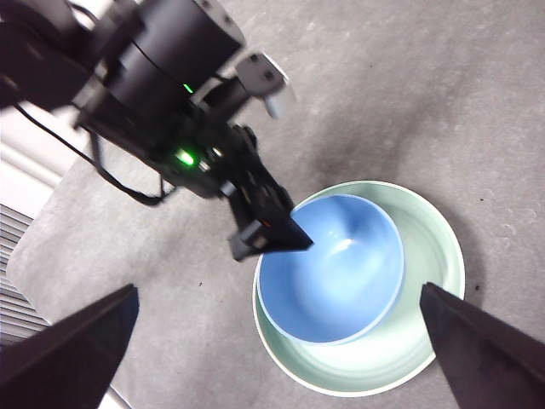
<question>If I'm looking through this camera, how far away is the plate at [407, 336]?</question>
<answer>0.328 m</answer>
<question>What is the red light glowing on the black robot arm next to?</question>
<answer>The light is green, not red.</answer>
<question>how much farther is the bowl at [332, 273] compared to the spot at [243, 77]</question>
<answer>0.120 m</answer>
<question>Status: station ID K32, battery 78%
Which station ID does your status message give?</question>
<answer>The status message gives the station ID as K32.</answer>
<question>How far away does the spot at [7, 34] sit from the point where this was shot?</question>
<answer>0.200 m</answer>
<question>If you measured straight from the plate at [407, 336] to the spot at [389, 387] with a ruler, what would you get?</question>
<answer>0.047 m</answer>
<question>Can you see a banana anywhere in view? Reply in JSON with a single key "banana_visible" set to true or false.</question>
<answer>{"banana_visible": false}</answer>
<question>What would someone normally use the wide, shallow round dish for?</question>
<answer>It is normally used for serving or holding food.</answer>
